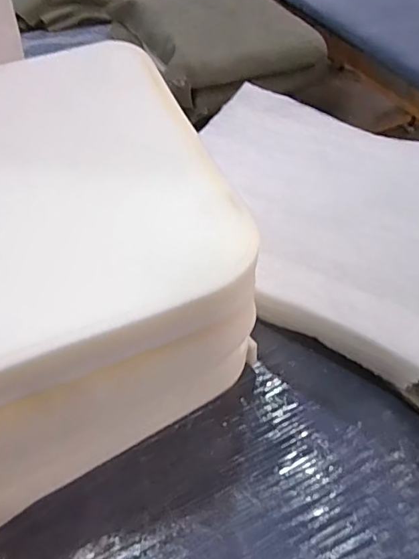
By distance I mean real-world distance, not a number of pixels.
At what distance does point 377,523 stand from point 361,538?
28 millimetres

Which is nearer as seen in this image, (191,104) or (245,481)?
(245,481)

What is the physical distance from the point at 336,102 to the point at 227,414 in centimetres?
183.2

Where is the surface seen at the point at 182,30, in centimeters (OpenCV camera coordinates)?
(-6.4, -59.7, 110.3)

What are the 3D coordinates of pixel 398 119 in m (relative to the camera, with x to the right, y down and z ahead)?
(0.845, -0.718, 2.128)

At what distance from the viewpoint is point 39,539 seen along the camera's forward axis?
61.7cm

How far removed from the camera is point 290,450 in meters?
0.683

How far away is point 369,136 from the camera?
1.012 metres

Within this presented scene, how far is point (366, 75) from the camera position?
1229mm

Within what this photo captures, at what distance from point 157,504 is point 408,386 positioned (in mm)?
369

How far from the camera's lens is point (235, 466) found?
663mm

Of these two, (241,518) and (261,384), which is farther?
(261,384)

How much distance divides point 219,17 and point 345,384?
910 mm

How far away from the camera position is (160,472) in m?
0.658

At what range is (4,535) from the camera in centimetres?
61.4

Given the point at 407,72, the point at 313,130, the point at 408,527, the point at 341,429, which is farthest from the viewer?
the point at 407,72

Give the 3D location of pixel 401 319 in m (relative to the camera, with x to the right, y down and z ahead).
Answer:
(0.267, 0.054, 0.692)

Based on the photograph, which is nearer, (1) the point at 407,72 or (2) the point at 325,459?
(2) the point at 325,459

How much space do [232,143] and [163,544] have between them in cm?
71.7

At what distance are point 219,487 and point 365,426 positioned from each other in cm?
22.1

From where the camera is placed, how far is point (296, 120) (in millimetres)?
1029

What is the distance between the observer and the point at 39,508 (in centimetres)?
63.5

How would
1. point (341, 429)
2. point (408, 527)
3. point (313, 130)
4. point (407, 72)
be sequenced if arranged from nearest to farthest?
point (408, 527), point (341, 429), point (313, 130), point (407, 72)
